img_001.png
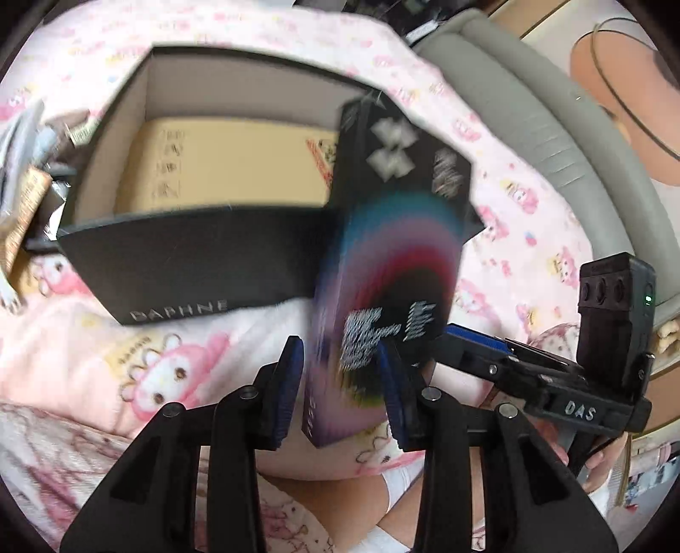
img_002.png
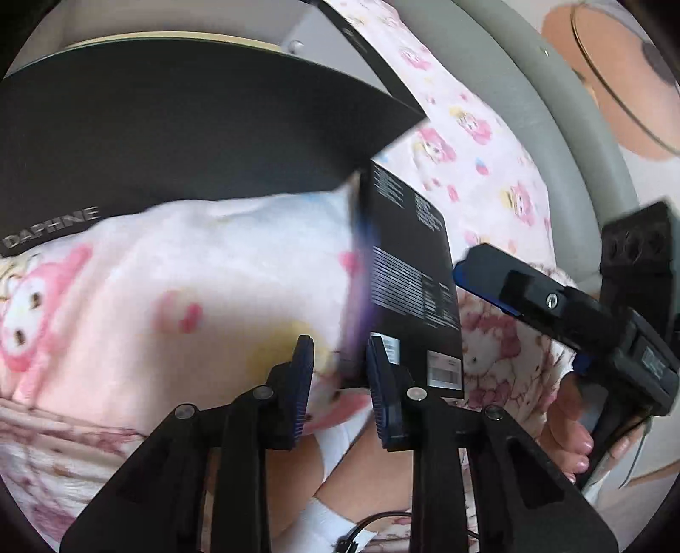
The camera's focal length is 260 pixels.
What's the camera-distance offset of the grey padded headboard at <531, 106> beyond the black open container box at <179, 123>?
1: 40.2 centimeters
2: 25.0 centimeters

1

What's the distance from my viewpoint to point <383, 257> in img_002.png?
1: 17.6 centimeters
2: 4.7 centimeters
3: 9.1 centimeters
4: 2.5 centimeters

1

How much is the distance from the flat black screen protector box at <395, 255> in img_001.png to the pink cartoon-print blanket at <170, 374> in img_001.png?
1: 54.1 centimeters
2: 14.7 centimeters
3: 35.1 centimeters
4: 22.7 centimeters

2

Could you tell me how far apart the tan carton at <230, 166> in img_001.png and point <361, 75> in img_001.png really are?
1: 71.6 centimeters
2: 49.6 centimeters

2

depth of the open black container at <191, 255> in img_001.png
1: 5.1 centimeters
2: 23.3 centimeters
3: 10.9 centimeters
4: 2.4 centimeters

3

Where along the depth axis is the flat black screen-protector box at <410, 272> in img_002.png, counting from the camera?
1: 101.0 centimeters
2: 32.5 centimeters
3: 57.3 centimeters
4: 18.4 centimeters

4

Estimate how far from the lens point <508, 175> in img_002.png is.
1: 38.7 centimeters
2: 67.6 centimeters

1

